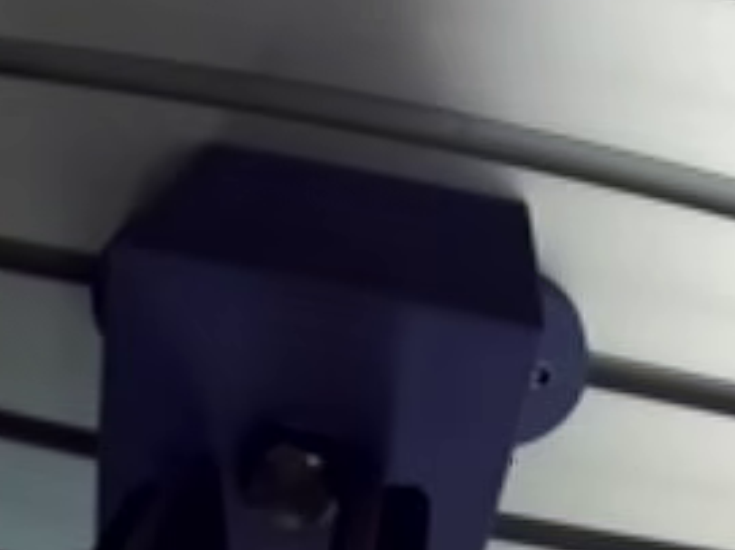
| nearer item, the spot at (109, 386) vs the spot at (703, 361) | spot at (109, 386) |
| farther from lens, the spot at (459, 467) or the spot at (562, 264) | spot at (562, 264) |
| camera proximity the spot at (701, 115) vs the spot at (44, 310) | spot at (701, 115) |
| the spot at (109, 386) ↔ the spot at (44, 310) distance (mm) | 90 |
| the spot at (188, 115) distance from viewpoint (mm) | 235 |
